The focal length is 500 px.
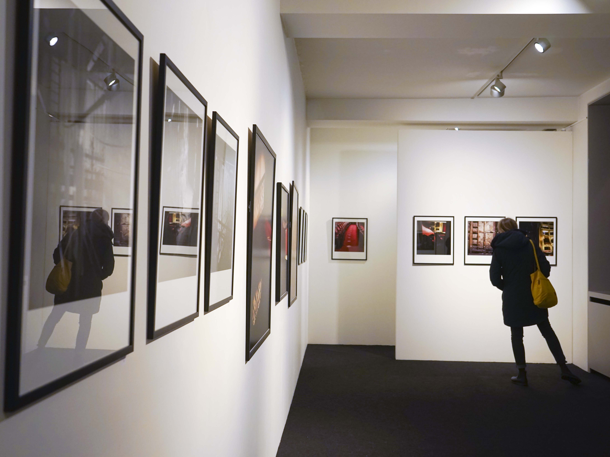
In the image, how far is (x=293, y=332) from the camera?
532 centimetres

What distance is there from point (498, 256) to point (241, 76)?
4.66 metres

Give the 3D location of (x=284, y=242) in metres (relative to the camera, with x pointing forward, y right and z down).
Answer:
(3.91, -0.16, 0.11)

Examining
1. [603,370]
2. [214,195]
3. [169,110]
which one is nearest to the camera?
[169,110]

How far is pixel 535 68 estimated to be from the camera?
5.85 metres

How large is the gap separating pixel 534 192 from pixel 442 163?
4.48 feet

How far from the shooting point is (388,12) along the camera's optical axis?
365 cm

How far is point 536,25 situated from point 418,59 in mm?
1837

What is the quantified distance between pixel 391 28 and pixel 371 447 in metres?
3.30

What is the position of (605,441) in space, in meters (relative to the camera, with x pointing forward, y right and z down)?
(3.99, 2.42, 1.72)

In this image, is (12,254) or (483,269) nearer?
(12,254)

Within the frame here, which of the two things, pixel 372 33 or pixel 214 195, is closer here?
pixel 214 195

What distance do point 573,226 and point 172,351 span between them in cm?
705

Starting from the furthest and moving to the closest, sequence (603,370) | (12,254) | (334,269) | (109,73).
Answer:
(334,269) → (603,370) → (109,73) → (12,254)

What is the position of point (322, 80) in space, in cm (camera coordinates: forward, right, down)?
(636, 23, -190)

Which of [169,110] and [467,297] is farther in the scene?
[467,297]

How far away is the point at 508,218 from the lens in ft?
20.6

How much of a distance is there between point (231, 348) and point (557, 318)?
625 centimetres

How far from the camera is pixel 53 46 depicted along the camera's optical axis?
700 mm

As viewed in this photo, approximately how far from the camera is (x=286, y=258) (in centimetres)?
408

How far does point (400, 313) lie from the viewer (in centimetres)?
709

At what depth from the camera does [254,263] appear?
2.51 metres

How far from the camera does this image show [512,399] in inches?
204
